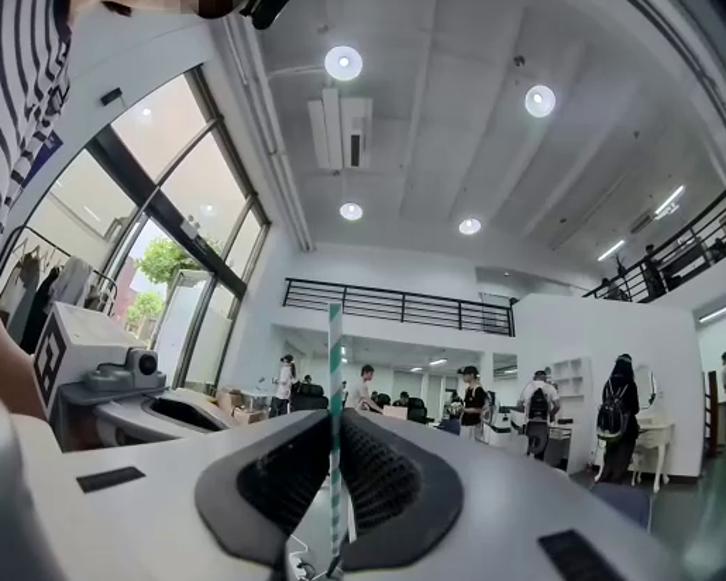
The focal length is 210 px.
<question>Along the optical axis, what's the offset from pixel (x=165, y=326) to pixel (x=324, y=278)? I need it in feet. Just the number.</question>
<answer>9.3</answer>
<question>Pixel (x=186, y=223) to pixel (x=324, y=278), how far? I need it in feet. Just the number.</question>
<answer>11.2</answer>
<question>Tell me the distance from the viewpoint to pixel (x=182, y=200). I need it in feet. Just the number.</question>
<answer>6.9</answer>
